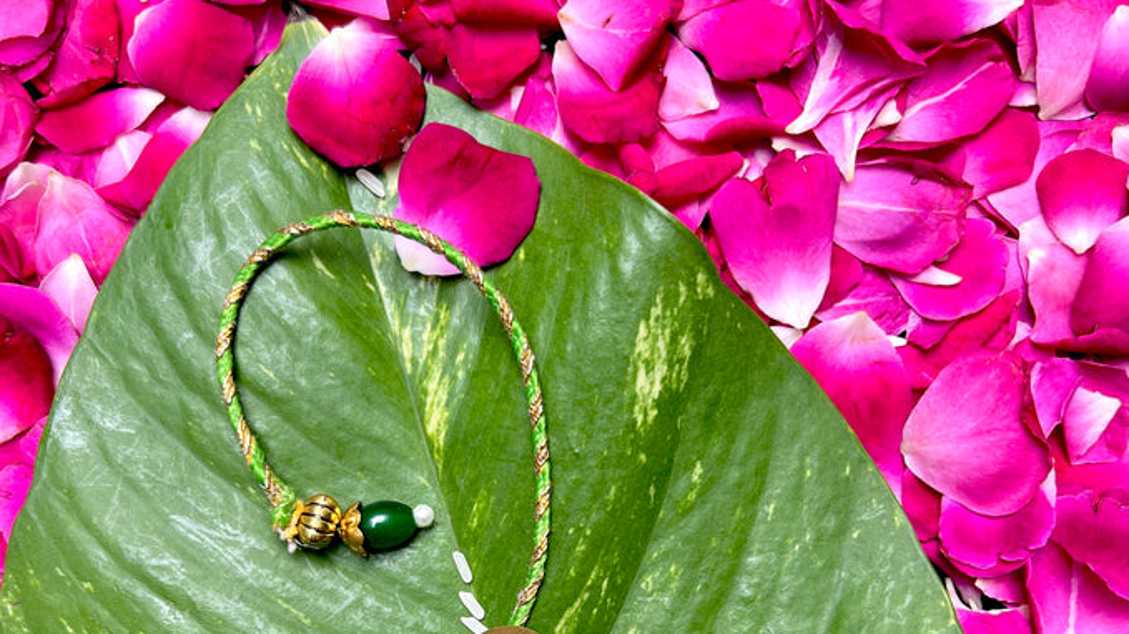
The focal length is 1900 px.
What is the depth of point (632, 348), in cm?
35.3
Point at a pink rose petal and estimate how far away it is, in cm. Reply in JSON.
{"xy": [780, 233], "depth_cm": 37.2}
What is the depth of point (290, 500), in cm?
34.9
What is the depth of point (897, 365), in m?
0.371
